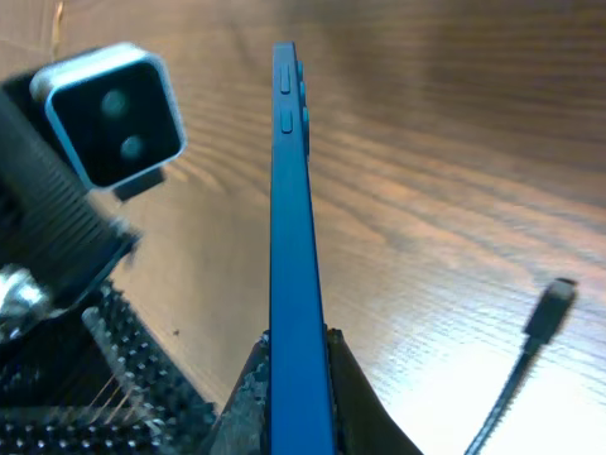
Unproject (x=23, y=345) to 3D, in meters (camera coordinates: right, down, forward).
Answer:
(-0.095, 0.040, 0.134)

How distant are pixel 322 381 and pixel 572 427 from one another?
17.6 cm

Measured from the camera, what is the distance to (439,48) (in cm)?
23.3

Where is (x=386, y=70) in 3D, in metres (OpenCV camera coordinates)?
(0.052, -0.097, 0.255)

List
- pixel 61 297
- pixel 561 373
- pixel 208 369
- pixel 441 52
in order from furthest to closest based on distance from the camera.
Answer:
1. pixel 208 369
2. pixel 441 52
3. pixel 561 373
4. pixel 61 297

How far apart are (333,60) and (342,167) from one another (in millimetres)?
76

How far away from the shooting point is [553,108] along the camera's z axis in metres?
0.20

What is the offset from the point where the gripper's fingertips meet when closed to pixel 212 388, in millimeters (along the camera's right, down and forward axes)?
(-76, 107, 262)

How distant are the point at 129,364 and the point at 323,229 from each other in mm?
176

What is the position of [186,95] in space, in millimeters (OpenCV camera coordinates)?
(-116, -131, 400)

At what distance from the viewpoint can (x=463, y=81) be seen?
224 mm

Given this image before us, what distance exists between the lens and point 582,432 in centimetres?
18.4

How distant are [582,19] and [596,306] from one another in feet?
0.42

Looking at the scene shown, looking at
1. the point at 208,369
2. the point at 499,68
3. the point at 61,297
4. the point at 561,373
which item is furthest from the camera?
the point at 208,369

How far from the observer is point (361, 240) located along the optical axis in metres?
0.26

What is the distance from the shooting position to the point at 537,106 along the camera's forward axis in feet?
0.66

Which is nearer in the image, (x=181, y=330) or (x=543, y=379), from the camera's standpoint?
(x=543, y=379)

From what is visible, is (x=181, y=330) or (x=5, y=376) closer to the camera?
(x=5, y=376)

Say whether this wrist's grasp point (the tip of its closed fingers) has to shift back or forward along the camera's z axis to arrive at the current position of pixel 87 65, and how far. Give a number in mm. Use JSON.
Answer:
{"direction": "forward", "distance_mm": 46}

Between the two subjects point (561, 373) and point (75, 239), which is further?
point (561, 373)

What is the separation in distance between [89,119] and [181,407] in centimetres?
10.1

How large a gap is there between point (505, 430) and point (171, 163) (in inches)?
13.96

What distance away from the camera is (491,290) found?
0.21 m

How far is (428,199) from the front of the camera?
0.23m

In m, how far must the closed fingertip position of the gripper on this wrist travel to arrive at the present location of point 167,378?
0.04

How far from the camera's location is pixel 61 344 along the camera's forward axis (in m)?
0.14

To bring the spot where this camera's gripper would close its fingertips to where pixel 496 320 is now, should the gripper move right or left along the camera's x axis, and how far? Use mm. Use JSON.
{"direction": "right", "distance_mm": 101}
